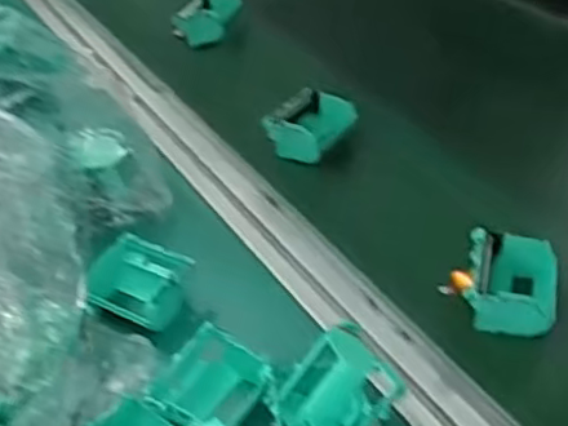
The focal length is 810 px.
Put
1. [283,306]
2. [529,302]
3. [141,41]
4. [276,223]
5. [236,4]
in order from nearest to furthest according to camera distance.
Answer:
[529,302] < [283,306] < [276,223] < [236,4] < [141,41]

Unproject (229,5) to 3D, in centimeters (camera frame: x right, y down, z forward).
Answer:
(-6.5, -24.5, 95.9)

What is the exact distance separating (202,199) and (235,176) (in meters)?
0.04

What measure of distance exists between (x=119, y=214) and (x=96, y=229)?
25 millimetres

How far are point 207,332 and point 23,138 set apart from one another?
0.18 meters

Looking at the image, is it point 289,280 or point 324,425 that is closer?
point 324,425

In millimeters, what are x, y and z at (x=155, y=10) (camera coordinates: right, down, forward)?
(-184, -290, 1164)

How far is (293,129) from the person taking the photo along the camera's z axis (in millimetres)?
750

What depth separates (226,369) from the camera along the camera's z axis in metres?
0.56

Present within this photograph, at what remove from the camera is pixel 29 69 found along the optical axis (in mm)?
681

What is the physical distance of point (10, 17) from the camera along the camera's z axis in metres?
0.69

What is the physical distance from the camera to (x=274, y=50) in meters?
1.02

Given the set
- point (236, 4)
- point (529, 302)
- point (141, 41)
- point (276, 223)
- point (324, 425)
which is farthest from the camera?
point (141, 41)

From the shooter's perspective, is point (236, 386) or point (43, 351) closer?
point (43, 351)

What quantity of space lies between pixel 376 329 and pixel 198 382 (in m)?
0.14

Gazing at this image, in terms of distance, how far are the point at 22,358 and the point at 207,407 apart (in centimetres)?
13.3

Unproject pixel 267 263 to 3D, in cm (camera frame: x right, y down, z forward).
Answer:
(-1.3, 4.2, 67.4)

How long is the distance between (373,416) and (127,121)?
0.37 metres

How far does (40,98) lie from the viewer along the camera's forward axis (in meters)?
0.69

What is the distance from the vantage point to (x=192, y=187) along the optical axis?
740 millimetres

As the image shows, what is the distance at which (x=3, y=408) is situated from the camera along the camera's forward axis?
0.49 meters

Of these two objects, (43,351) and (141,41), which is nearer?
(43,351)

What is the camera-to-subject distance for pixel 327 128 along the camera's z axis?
0.79m
